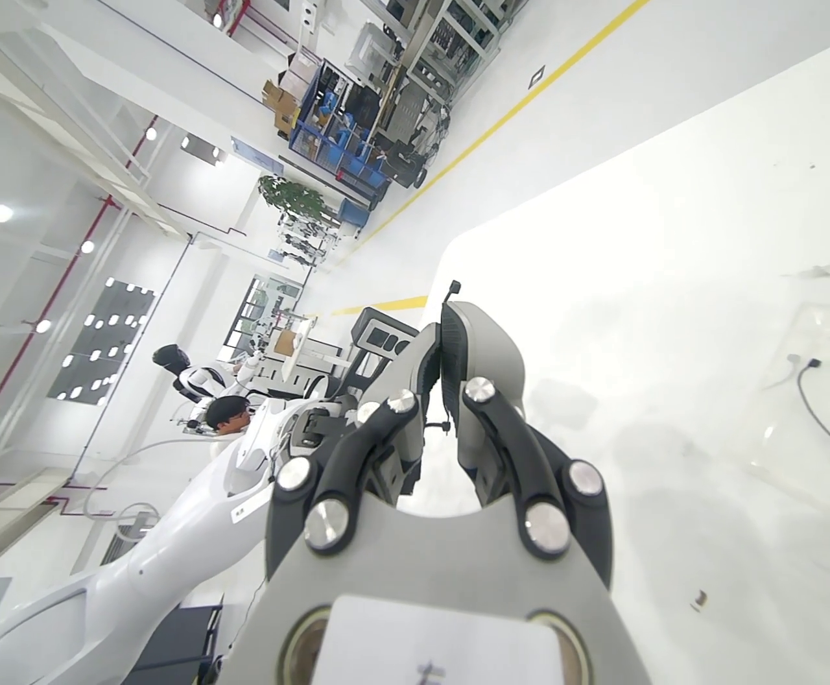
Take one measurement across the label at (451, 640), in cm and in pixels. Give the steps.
Physical size ≈ 3.5 cm
Endpoints: (323, 640), (557, 640)
Apparent size = 557 − 323 = 234 px
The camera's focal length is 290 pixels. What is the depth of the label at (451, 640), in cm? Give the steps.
Distance from the camera = focal length × physical size ÷ apparent size = 290 × 3.5 ÷ 234 = 4.3 cm
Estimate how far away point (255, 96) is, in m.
4.01
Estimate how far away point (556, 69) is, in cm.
188.8
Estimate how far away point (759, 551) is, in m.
0.15
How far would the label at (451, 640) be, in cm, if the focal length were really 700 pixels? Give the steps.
Distance from the camera = focal length × physical size ÷ apparent size = 700 × 3.5 ÷ 234 = 10.5 cm
